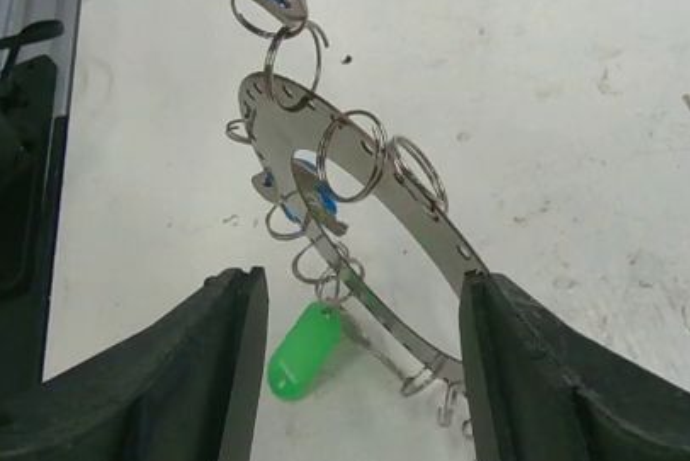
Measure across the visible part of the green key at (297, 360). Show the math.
Real size: about 4.3 cm
Edge pixels: (275, 395), (330, 309)
Size in pixels = sqrt((330 - 275)^2 + (395 - 309)^2) = 102 px
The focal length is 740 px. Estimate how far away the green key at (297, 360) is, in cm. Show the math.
Distance from the camera = focal length * real size / size in pixels = 740 * 4.3 / 102 = 31.2 cm
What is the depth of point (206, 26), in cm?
50.5
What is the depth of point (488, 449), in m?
0.120
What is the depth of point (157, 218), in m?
0.412
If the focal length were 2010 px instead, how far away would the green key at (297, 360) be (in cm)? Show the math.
Distance from the camera = focal length * real size / size in pixels = 2010 * 4.3 / 102 = 84.7 cm
